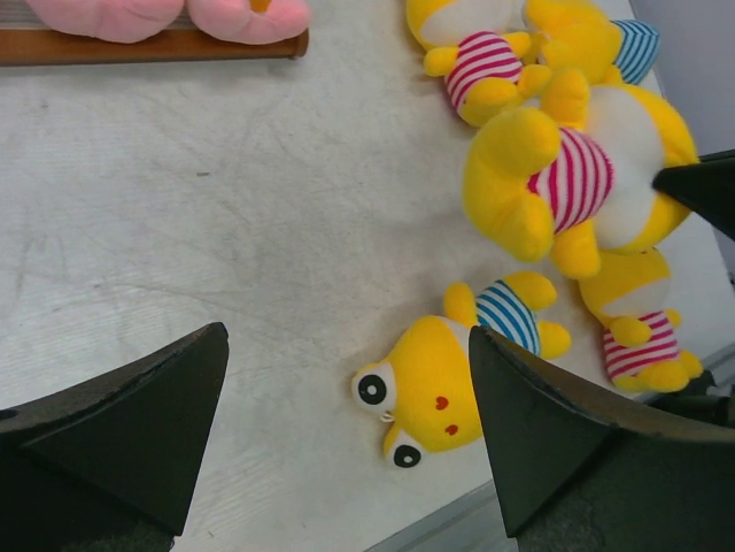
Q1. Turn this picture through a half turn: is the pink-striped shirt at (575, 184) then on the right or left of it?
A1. left

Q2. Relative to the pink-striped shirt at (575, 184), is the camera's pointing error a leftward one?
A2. yes

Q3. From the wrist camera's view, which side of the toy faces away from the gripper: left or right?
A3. right

